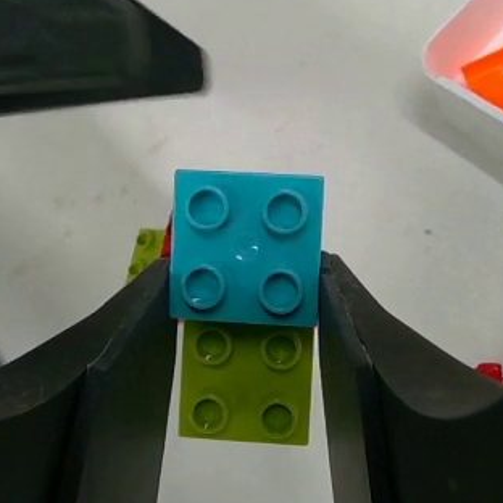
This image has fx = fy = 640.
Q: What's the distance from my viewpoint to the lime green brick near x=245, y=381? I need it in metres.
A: The lime green brick near x=245, y=381 sits about 0.135 m away.
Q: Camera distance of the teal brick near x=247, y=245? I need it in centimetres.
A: Depth: 13.0 cm.
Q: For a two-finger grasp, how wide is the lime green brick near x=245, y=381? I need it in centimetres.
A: I'd say 2.8 cm.
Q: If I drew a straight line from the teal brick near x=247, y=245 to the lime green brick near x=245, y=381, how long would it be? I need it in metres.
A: Somewhere around 0.030 m.
